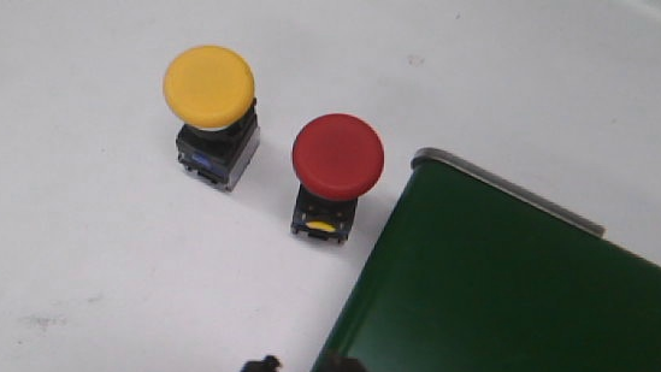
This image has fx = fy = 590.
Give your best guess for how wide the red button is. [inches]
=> 1.5 inches
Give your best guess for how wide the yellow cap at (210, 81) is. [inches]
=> 1.5 inches
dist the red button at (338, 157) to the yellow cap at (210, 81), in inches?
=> 2.5 inches
